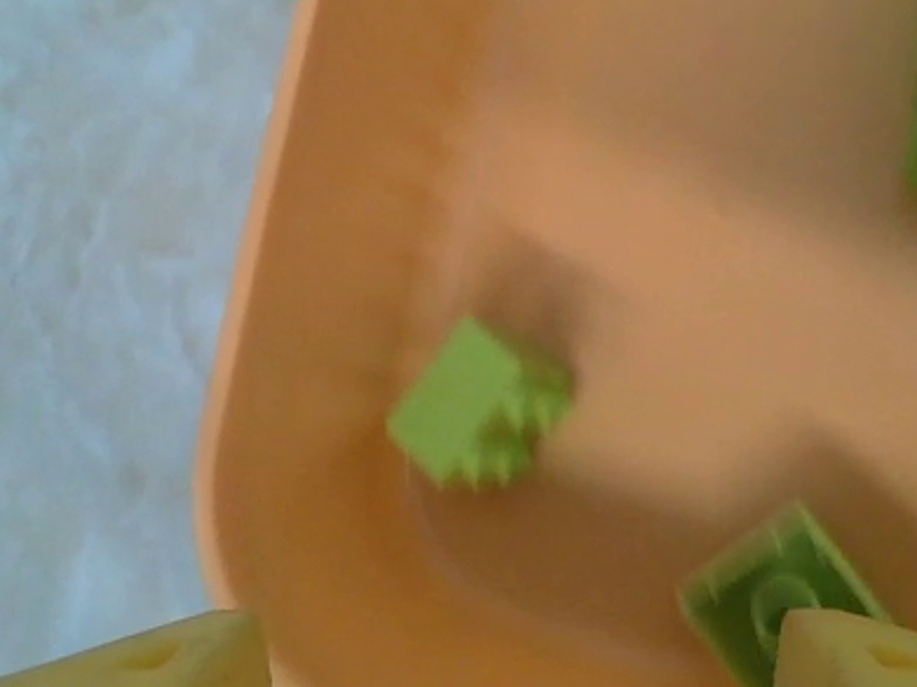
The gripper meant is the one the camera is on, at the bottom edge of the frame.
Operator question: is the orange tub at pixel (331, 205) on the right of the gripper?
No
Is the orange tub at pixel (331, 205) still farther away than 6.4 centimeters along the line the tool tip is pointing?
Yes
